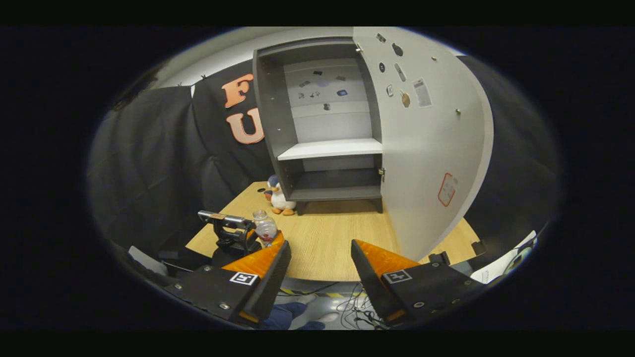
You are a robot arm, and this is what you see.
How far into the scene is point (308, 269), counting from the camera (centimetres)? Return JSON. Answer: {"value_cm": 46.0}
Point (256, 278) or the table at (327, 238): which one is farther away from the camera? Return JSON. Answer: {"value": "table at (327, 238)"}
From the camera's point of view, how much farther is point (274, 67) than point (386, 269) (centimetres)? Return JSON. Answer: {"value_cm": 43.1}
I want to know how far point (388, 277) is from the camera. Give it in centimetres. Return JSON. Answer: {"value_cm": 6.9}
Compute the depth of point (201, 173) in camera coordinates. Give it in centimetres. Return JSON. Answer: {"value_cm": 106.7}
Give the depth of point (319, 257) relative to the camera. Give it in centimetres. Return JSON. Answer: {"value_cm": 50.4}
